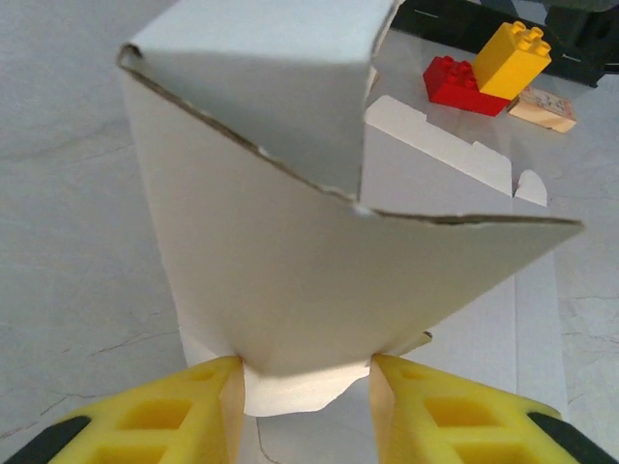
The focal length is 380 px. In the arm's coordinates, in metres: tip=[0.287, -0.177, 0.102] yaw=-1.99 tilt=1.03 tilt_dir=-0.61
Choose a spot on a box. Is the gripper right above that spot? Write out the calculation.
Box: pixel (290, 262)
Going straight down, the gripper lands at: (307, 376)
Gap right in the image ≈ -0.016 m
Gap up in the image ≈ 0.009 m
Image right, in the arm's axes = (cos(yaw), sin(yaw)) = (cos(-1.99), sin(-1.99)) = (-0.407, -0.913)
Image up, in the arm's axes = (-sin(yaw), cos(yaw)) = (0.913, -0.407)
Move = gap right × image right + gap up × image up = -0.016 × (-0.407, -0.913) + 0.009 × (0.913, -0.407) = (0.015, 0.011) m
Target = tip + move = (0.287, -0.177) + (0.015, 0.011) = (0.302, -0.166) m
Length of the move = √(0.015² + 0.011²) = 0.019 m
Lined up (within 0.02 m)? 0.019 < 0.02, so yes
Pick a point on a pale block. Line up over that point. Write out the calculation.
Pale block: pixel (542, 107)
Going straight down, the gripper lands at: (307, 376)
Gap right in the image ≈ 0.229 m
Gap up in the image ≈ 0.237 m
Image right, in the arm's axes = (cos(yaw), sin(yaw)) = (cos(-1.99), sin(-1.99)) = (-0.407, -0.913)
Image up, in the arm's axes = (-sin(yaw), cos(yaw)) = (0.913, -0.407)
Move = gap right × image right + gap up × image up = 0.229 × (-0.407, -0.913) + 0.237 × (0.913, -0.407) = (0.123, -0.306) m
Target = tip + move = (0.287, -0.177) + (0.123, -0.306) = (0.410, -0.483) m
Length of the move = √(0.123² + (-0.306)²) = 0.330 m
Already lined up (within 0.02 m)? 0.330 ≥ 0.02, so no
